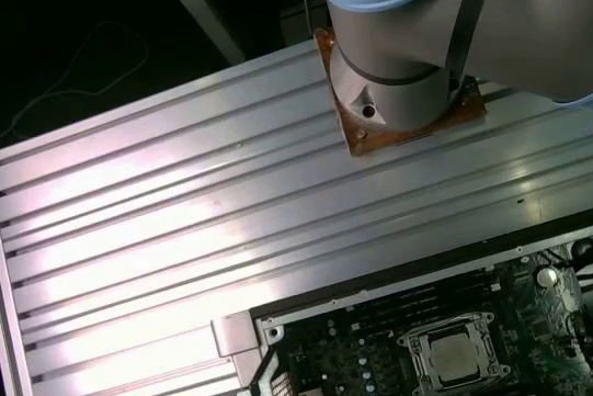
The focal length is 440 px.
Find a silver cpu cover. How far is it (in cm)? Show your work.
Pixel: (454, 358)
Opposite edges: (414, 367), (492, 343)
Size in the image = √((492 − 414)² + (367 − 343)²) = 82 px
Actual size ≈ 8.3 cm
Distance = focal length × actual size ÷ size in the image = 440 × 8.3 ÷ 82 = 44.5 cm
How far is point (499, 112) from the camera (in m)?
0.487
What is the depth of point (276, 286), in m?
0.505
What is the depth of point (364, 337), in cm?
46.0
